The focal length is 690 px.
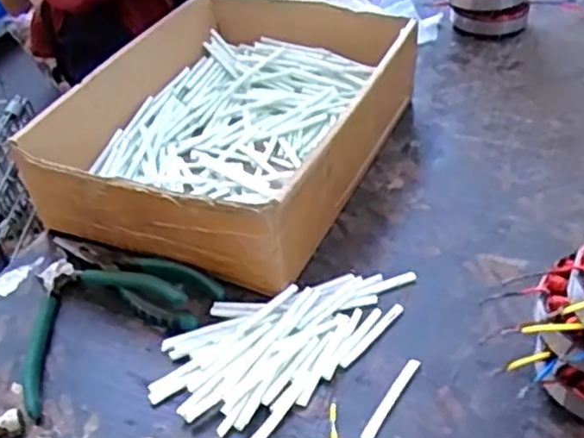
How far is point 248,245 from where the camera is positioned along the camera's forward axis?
1.578 feet

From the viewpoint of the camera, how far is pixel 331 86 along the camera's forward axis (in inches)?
26.64

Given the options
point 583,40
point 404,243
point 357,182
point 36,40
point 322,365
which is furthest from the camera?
point 36,40

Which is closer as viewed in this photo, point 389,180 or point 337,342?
point 337,342

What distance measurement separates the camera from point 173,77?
695 mm

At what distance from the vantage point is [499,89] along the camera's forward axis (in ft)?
2.341

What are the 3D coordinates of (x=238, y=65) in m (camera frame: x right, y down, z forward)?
(-0.056, -0.160, 0.717)

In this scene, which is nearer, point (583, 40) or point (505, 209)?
point (505, 209)

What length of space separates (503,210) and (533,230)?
3.0 cm

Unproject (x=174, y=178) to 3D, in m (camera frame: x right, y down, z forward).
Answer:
(-0.104, -0.035, 0.605)

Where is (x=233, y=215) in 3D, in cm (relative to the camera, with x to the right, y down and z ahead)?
(-4.0, -0.2, 46.8)

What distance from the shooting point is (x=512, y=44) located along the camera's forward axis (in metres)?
0.783

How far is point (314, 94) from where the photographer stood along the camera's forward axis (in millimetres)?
679

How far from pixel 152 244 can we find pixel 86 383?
116mm

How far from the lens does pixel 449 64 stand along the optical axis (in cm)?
75.6

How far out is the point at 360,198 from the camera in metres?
0.593

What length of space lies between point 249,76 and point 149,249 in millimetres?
249

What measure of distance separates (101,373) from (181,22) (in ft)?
1.270

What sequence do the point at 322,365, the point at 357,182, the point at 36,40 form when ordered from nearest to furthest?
the point at 322,365
the point at 357,182
the point at 36,40

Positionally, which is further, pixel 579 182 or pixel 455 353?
pixel 579 182

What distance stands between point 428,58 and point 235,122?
0.793ft

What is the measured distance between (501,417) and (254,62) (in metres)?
0.439

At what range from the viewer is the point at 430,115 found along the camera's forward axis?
68.2 centimetres
